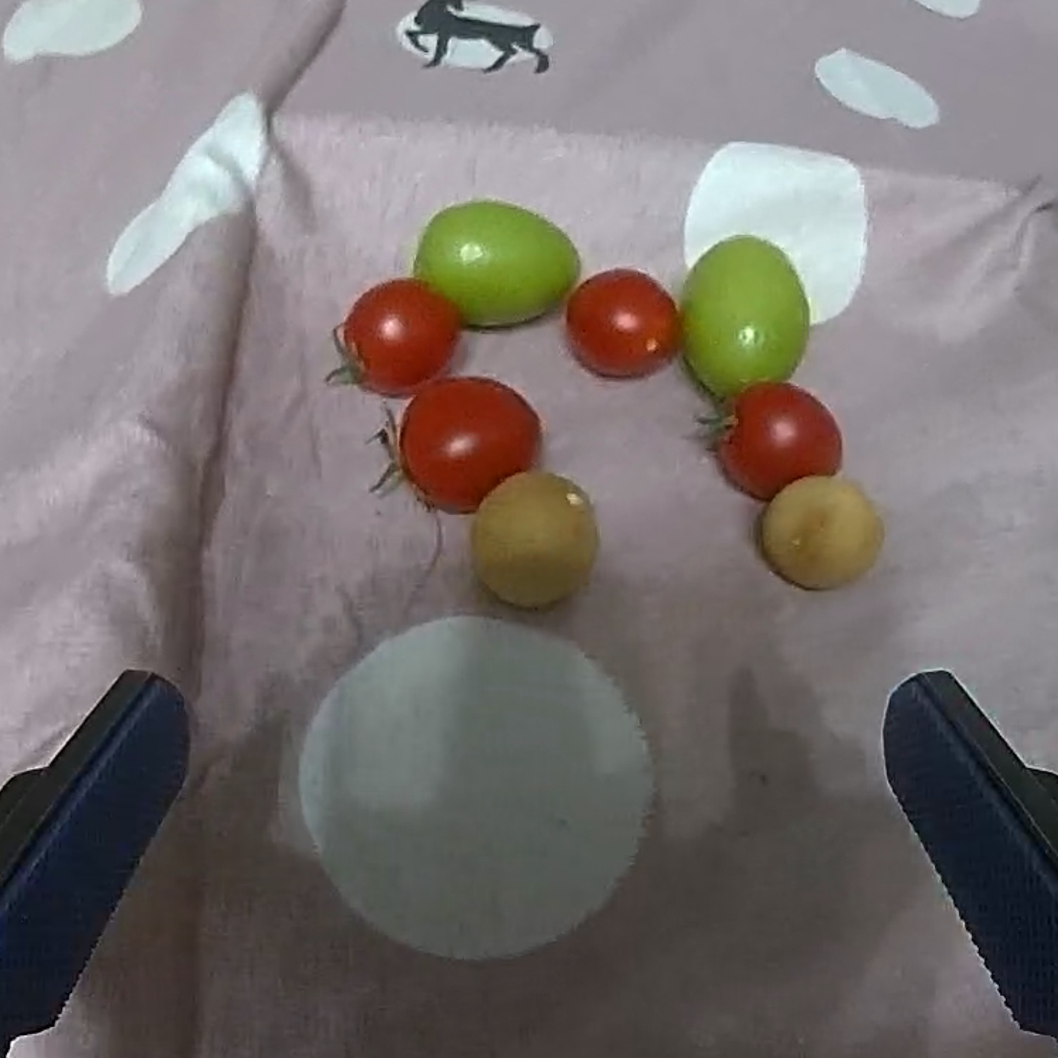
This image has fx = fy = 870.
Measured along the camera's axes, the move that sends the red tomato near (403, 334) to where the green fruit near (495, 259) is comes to 2 centimetres to the right, 2 centimetres up and 2 centimetres forward.
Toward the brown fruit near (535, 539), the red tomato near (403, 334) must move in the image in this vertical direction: down.
